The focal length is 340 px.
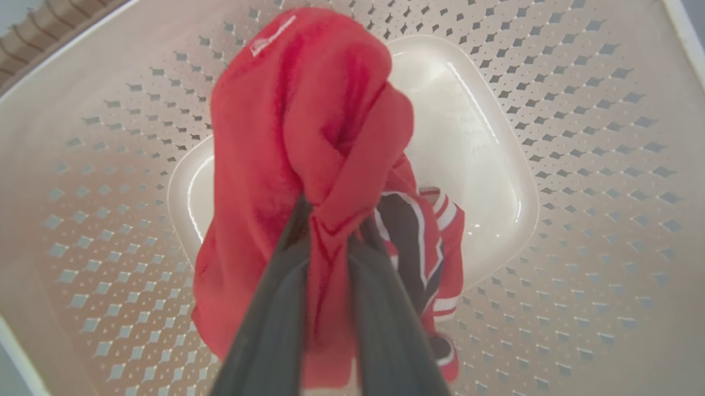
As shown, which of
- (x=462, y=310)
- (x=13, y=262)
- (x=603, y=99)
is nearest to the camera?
(x=13, y=262)

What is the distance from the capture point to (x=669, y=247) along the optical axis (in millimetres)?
176

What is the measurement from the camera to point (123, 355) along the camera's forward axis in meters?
0.162

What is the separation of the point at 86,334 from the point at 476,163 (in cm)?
26.0

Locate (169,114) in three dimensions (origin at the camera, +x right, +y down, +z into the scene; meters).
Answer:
(-0.098, -0.044, 0.176)

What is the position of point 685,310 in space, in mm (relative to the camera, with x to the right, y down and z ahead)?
(153, 52, 159)

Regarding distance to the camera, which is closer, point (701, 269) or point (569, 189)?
point (701, 269)

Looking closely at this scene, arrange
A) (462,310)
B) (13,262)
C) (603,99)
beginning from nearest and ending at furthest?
(13,262) < (603,99) < (462,310)

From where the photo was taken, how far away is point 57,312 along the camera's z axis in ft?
0.463

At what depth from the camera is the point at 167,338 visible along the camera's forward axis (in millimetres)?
188

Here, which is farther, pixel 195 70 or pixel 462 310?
pixel 462 310

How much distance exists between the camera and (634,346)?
0.167 m

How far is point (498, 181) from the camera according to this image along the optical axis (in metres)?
0.269

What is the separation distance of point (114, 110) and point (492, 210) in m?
0.254

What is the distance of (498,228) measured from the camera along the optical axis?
0.271 m

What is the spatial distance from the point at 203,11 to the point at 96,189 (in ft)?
0.349

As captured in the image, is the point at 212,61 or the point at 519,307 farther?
the point at 519,307

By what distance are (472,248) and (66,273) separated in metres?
0.253

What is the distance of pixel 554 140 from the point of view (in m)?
0.233

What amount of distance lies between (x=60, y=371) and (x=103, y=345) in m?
0.023

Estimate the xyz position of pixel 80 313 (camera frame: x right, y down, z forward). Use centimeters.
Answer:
(-12.4, 5.3, 15.1)

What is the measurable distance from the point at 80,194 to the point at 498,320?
0.250 metres

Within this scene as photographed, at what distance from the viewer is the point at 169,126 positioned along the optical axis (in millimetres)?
185
